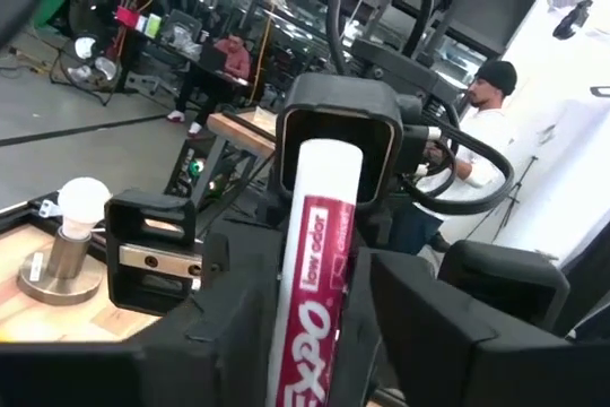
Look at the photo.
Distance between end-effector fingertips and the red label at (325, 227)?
1.5 cm
